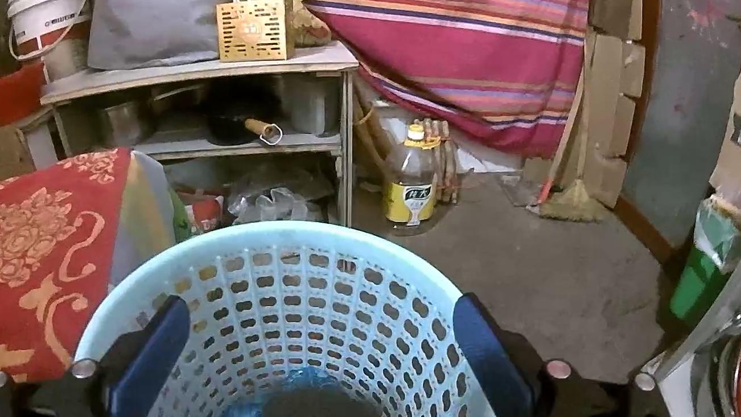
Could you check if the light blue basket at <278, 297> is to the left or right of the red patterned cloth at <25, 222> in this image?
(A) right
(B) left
(A) right

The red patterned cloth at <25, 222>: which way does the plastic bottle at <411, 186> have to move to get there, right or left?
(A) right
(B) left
(B) left

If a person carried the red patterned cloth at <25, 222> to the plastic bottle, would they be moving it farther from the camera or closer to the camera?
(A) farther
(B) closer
(A) farther

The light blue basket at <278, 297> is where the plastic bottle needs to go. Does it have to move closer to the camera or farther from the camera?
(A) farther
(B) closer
(B) closer

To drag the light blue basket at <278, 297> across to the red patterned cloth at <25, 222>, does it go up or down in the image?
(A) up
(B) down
(A) up

